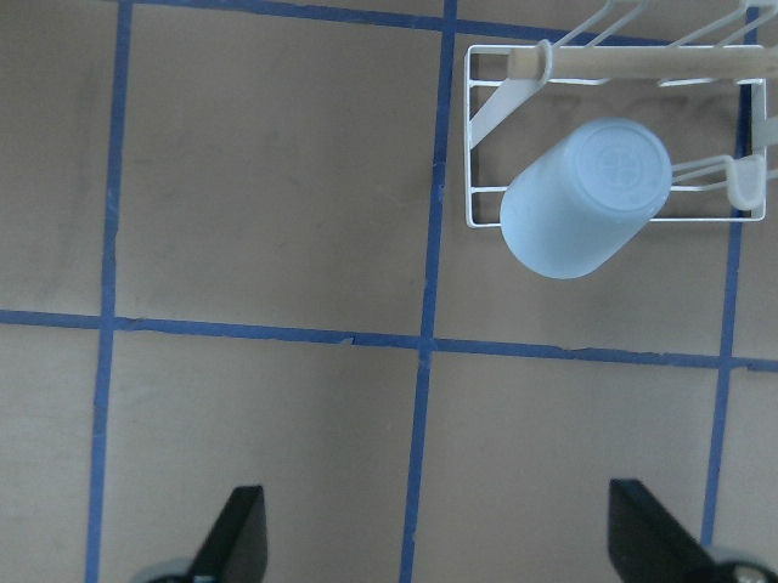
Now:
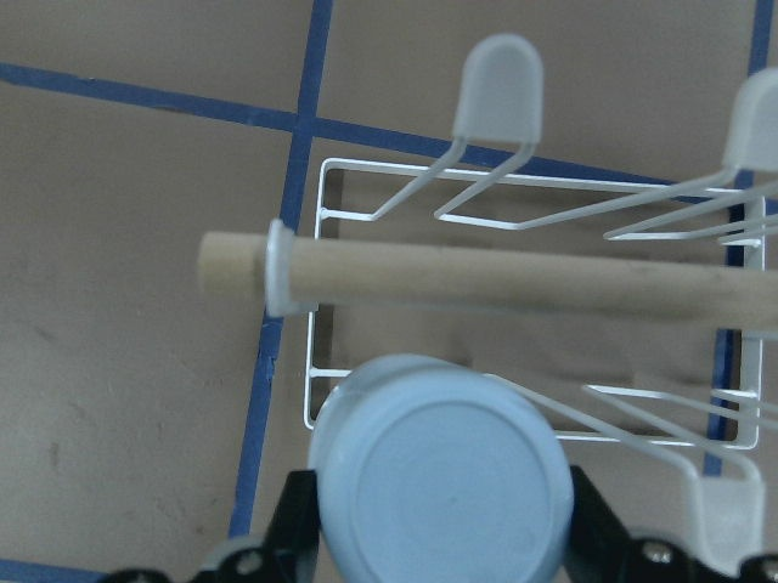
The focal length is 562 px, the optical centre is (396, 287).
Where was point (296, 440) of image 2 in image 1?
[462, 238]
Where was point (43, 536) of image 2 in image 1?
[308, 310]
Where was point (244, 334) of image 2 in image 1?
[423, 171]
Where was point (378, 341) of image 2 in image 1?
[510, 169]
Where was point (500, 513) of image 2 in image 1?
[641, 181]
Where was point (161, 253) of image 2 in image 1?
[363, 121]
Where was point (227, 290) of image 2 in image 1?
[525, 73]
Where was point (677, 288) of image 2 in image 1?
[723, 57]
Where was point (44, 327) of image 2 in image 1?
[293, 176]
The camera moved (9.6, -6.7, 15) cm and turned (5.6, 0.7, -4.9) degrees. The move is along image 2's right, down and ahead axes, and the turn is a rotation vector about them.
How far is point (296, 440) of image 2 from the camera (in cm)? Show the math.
In image 1: (462, 238)
Lens distortion: small
Without the rotation = (462, 238) rotated by (-5.6, -0.7, 4.9) degrees = (456, 299)
Shift in x = 456 - 296 = 160 px
Pixels from centre = 456 - 396 = 60 px
Depth = (focal length * move right - pixels from centre * move ahead) / shift = (562 * 9.6 - 60 * 15) / 160 = (5395.2 - 900) / 160 = 4495.2 / 160 = 28.1 cm
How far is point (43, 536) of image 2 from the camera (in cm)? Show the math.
In image 1: (308, 310)
Lens distortion: small
Without the rotation = (308, 310) rotated by (-5.6, -0.7, 4.9) degrees = (296, 357)
Shift in x = 296 - 43 = 253 px
Pixels from centre = 296 - 396 = -100 px
Depth = (focal length * move right - pixels from centre * move ahead) / shift = (562 * 9.6 - (-100) * 15) / 253 = (5395.2 - (-1500)) / 253 = 6895.2 / 253 = 27.3 cm
